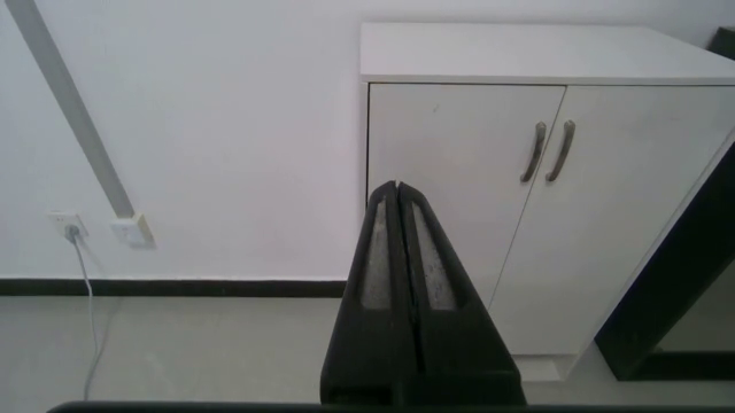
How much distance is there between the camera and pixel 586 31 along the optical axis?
1.923 ft

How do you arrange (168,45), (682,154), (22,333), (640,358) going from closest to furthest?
(682,154)
(168,45)
(640,358)
(22,333)

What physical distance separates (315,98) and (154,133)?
32.6 centimetres

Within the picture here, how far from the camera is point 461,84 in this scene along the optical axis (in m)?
0.413

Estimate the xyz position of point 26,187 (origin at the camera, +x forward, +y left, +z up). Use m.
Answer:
(0.805, 0.732, 0.054)

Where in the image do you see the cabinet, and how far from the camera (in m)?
(461, 172), 0.488 m

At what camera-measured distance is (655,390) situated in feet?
2.884

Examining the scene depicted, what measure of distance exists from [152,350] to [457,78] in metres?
0.944

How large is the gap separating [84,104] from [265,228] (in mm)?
421

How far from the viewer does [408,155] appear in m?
0.464

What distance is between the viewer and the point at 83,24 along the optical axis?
60.6cm

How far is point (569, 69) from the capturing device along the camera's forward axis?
431 mm

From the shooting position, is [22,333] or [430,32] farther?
[22,333]

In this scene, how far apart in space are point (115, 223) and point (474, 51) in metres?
0.822

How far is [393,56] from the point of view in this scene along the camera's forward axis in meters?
0.448

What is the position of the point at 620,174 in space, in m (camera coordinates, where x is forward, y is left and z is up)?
(0.501, -0.341, 0.051)

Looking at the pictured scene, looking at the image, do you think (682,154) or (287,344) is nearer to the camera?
(682,154)

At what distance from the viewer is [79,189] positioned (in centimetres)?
81.0
